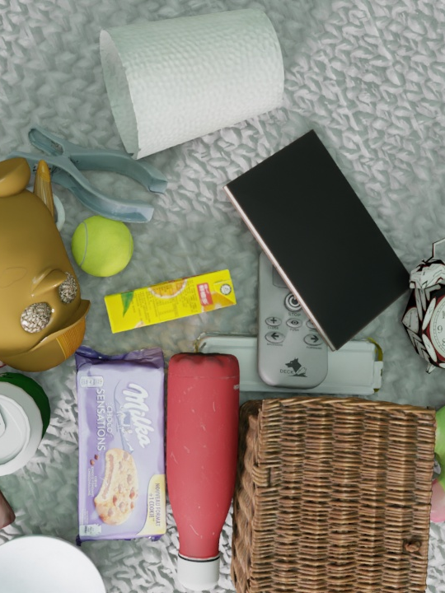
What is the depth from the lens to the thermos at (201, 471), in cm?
77.2
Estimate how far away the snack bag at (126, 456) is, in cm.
80.2
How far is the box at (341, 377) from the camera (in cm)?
83.0
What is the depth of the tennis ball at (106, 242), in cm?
79.8
